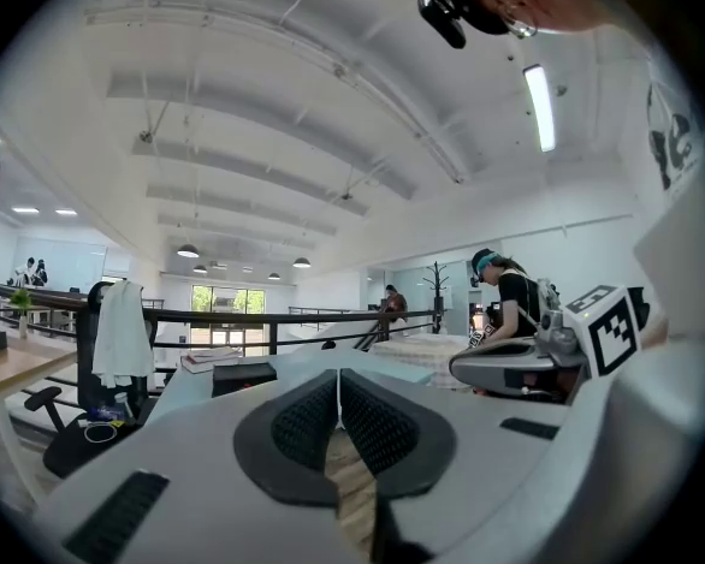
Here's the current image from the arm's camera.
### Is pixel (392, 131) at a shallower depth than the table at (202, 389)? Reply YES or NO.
NO

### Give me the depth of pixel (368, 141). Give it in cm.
270.0 centimeters

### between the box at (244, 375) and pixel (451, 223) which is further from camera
pixel (451, 223)

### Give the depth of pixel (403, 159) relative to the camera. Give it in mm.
3094 millimeters

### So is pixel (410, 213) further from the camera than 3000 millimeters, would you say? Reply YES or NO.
YES

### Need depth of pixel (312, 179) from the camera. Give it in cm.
379.0 centimeters

